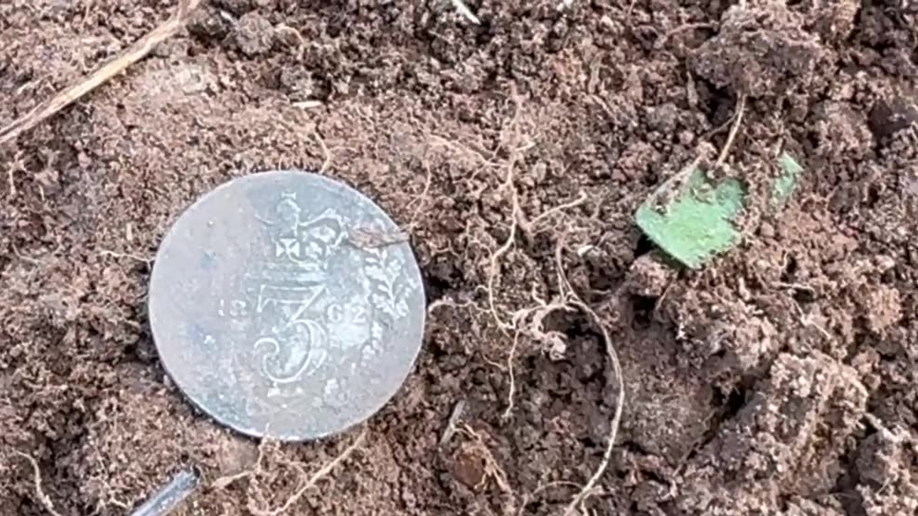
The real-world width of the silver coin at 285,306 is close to 1.6 cm.
